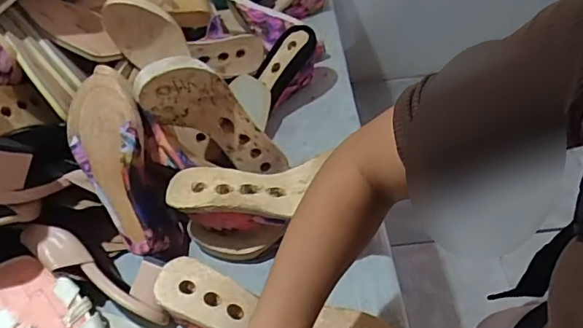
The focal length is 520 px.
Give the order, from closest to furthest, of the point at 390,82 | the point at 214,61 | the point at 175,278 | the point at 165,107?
the point at 175,278, the point at 165,107, the point at 214,61, the point at 390,82

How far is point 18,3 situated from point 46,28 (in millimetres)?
52

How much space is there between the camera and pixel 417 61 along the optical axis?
1.901m

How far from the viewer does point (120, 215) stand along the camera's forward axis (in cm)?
57.8

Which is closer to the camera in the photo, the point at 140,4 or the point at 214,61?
the point at 140,4

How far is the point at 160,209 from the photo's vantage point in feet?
2.054

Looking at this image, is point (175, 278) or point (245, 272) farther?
point (245, 272)

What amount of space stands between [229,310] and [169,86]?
25.5 cm

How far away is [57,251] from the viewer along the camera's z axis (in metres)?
0.576

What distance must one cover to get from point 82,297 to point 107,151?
16.5 cm

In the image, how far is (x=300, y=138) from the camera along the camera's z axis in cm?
75.8

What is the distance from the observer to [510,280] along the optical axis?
1356 mm

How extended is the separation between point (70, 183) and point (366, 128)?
1.244ft

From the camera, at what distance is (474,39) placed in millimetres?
2065

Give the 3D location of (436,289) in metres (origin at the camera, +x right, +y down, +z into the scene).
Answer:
(0.379, 0.325, 1.346)

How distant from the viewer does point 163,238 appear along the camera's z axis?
1.996ft

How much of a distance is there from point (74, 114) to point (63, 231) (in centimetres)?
13.6

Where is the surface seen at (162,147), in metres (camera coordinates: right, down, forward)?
(-0.156, -0.020, 0.629)

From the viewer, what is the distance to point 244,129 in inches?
25.93

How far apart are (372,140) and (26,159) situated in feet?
1.235

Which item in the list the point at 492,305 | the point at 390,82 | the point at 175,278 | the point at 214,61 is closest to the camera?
the point at 175,278

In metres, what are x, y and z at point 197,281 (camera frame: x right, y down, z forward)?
(-0.099, 0.125, 0.547)

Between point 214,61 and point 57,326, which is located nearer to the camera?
point 57,326
